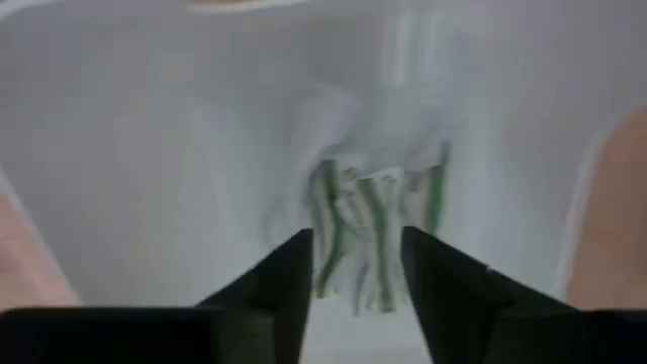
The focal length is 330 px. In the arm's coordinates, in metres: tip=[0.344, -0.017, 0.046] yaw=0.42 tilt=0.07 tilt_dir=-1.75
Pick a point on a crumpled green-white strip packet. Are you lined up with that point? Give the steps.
Crumpled green-white strip packet: at (369, 217)
Spot straight below the gripper: (353, 189)
Error right in the image ≈ 0.009 m
Error up in the image ≈ -0.015 m
Image right, in the arm's axes = (cos(yaw), sin(yaw)) = (cos(0.42), sin(0.42)) = (0.913, 0.408)
Image up, in the arm's axes = (-sin(yaw), cos(yaw)) = (-0.408, 0.913)
Move = error right × image right + error up × image up = 0.009 × (0.913, 0.408) + (-0.015) × (-0.408, 0.913) = (0.014, -0.010) m
New position = tip + move = (0.344, -0.017) + (0.014, -0.010) = (0.358, -0.027) m
Length of the move = √(0.014² + (-0.010)²) = 0.017 m
Lined up (within 0.02 m)? 0.017 < 0.02, so yes
